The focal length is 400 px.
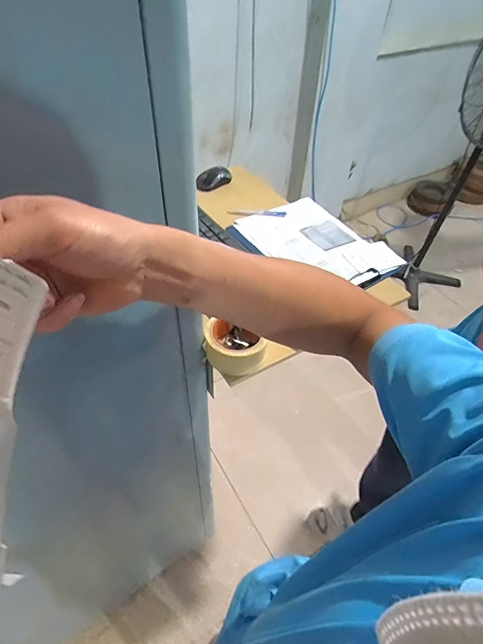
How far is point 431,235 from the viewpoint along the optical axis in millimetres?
2329

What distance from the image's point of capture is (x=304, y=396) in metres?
1.661

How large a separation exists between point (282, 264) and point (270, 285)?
3.1 centimetres

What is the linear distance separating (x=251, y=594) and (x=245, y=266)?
0.501m

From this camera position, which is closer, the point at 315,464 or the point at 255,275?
the point at 255,275

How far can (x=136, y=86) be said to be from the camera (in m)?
0.326

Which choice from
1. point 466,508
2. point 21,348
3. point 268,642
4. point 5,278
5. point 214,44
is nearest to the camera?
point 5,278

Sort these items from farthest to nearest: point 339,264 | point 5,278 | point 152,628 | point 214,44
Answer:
point 214,44
point 152,628
point 339,264
point 5,278

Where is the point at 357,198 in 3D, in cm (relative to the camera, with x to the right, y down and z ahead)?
(75.7, -80.1, 259.6)

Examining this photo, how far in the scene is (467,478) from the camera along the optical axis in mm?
260

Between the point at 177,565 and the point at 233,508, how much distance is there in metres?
0.265

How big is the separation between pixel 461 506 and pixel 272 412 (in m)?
1.428

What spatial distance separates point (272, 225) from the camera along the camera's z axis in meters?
0.874

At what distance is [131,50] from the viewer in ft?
1.010

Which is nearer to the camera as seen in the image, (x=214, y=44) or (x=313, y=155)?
(x=214, y=44)

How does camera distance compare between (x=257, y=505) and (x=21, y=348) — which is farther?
(x=257, y=505)

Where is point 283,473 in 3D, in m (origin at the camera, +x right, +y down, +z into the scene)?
(0.165, 0.598, 1.571)

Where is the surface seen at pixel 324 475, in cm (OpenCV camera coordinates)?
(32.8, 61.0, 158.1)

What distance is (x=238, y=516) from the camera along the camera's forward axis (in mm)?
1472

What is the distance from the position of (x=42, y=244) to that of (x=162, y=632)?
4.742 feet

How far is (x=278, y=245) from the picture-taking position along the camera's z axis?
0.832 metres

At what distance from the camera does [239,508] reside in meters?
1.490

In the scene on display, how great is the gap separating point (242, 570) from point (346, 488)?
1.595ft
